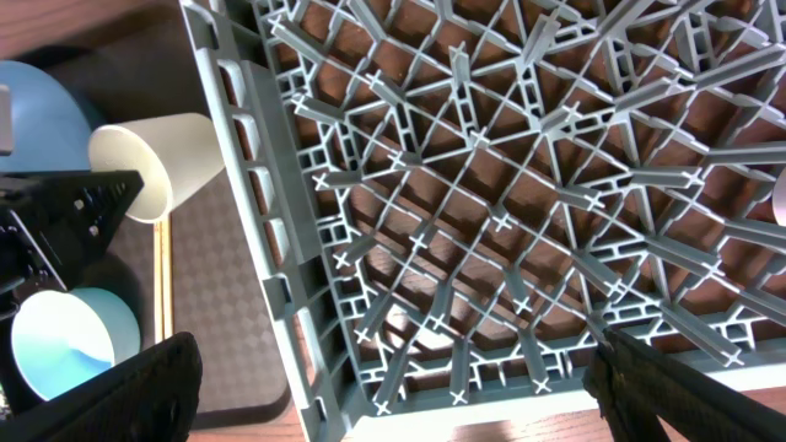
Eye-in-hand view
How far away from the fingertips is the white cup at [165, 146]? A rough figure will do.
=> About 0.28 m straight-line.
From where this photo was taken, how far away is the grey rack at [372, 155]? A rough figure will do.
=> The camera is 0.34 m from the grey rack.
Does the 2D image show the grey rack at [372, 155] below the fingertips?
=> No.
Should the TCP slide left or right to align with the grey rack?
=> Looks like left.
